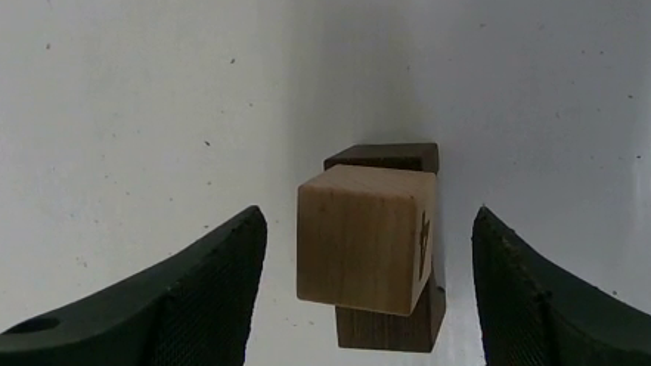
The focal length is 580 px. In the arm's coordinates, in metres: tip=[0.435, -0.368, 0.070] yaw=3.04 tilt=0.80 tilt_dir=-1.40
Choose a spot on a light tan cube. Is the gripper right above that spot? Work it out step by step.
Light tan cube: pixel (362, 239)
Where the gripper would land: (364, 219)
Error right in the image ~ 0.003 m
Error up in the image ~ -0.003 m
Image right, in the arm's axes = (cos(yaw), sin(yaw)) = (cos(3.04), sin(3.04)) = (-0.995, 0.101)
Image up, in the arm's axes = (-sin(yaw), cos(yaw)) = (-0.101, -0.995)
Move = error right * image right + error up * image up = 0.003 * (-0.995, 0.101) + (-0.003) * (-0.101, -0.995) = (-0.003, 0.003) m
Goal = tip + move = (0.435, -0.368) + (-0.003, 0.003) = (0.432, -0.365) m
Distance to move = sqrt((-0.003)**2 + 0.003**2) = 0.004 m
Lined up (within 0.02 m)? 0.004 < 0.02, so yes
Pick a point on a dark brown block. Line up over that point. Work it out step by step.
Dark brown block: pixel (388, 328)
Where the gripper would land: (364, 219)
Error right in the image ~ 0.002 m
Error up in the image ~ -0.037 m
Image right, in the arm's axes = (cos(yaw), sin(yaw)) = (cos(3.04), sin(3.04)) = (-0.995, 0.101)
Image up, in the arm's axes = (-sin(yaw), cos(yaw)) = (-0.101, -0.995)
Move = error right * image right + error up * image up = 0.002 * (-0.995, 0.101) + (-0.037) * (-0.101, -0.995) = (0.002, 0.037) m
Goal = tip + move = (0.435, -0.368) + (0.002, 0.037) = (0.437, -0.331) m
Distance to move = sqrt(0.002**2 + 0.037**2) = 0.037 m
Lined up already (within 0.02 m)? 0.037 >= 0.02, so no
